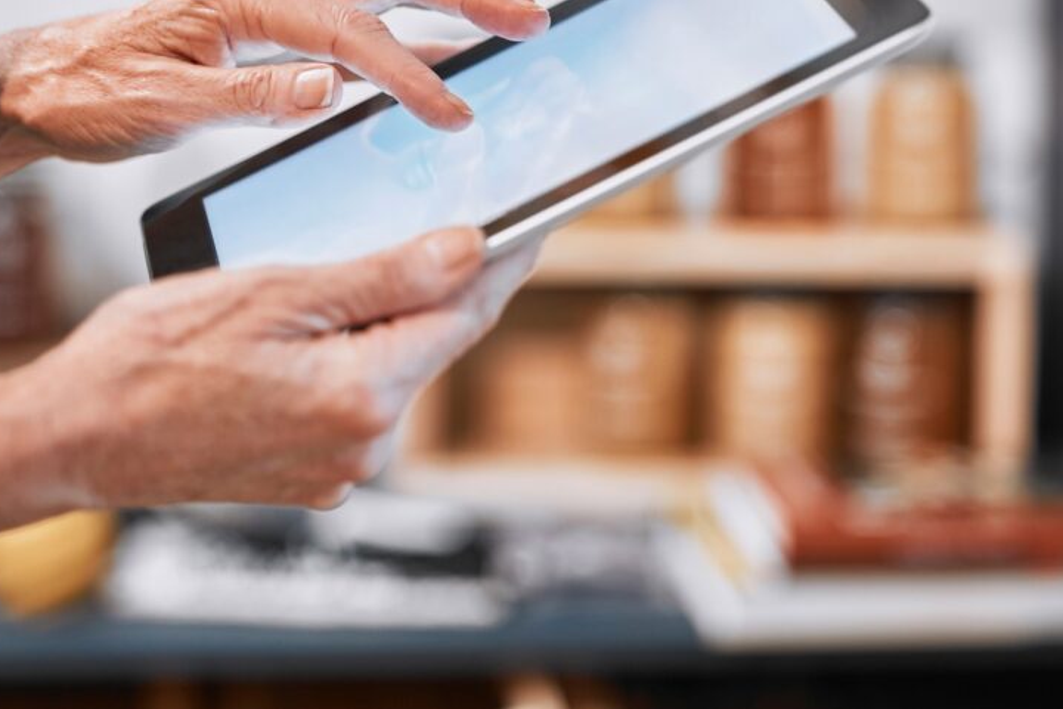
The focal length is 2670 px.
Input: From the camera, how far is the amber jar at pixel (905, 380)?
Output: The amber jar at pixel (905, 380) sits about 1773 millimetres away.
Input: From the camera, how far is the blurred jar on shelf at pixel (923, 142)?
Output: The blurred jar on shelf at pixel (923, 142) sits about 1776 millimetres away.
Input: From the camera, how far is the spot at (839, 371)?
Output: The spot at (839, 371) sits about 1811 millimetres away.
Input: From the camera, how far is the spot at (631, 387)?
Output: The spot at (631, 387) sits about 1794 millimetres away.
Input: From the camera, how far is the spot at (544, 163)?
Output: The spot at (544, 163) sits about 918 millimetres away.
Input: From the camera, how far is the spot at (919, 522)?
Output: The spot at (919, 522) sits about 1635 millimetres away.
